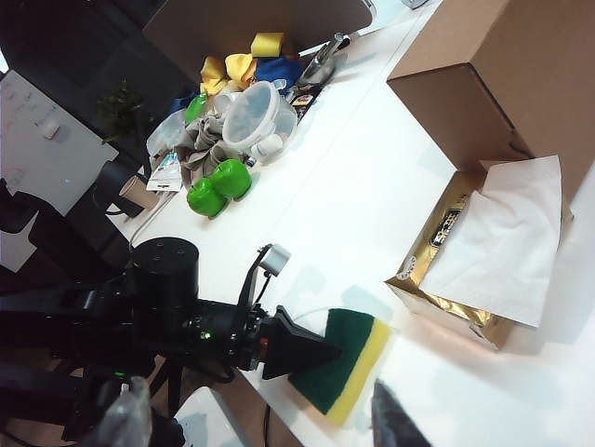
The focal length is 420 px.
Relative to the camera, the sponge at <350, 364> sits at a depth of 0.42m.
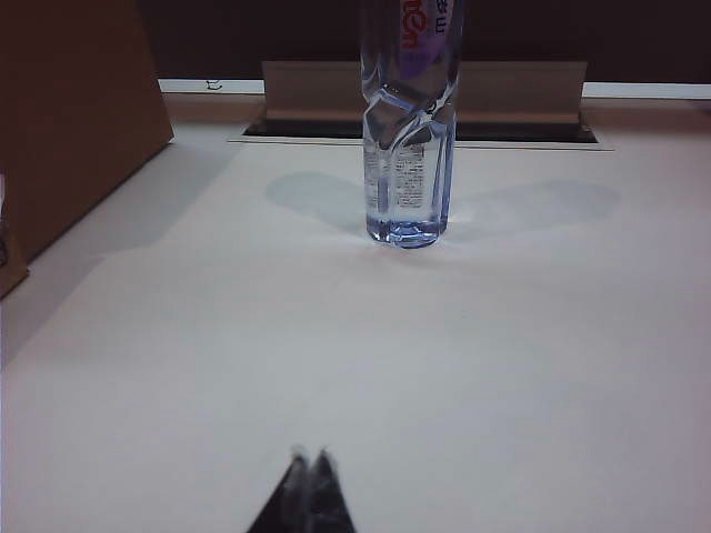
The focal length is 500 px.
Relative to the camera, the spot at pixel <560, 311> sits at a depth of 0.31m.
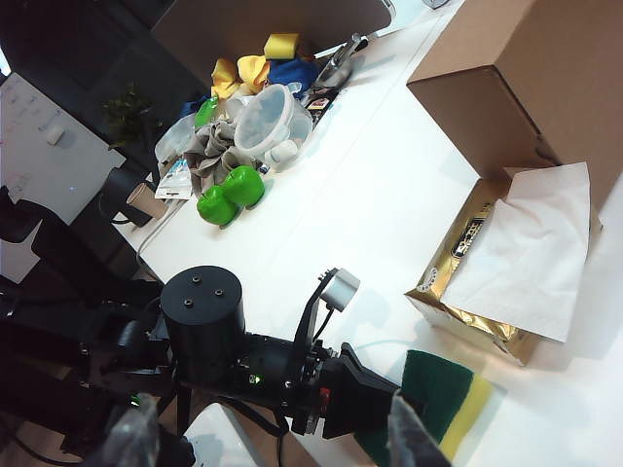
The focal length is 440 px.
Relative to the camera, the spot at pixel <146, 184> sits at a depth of 1.43m.
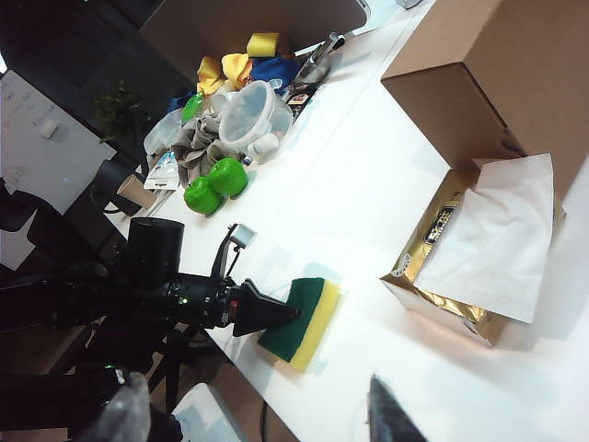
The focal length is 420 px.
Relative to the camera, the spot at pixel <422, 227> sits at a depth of 0.38m.
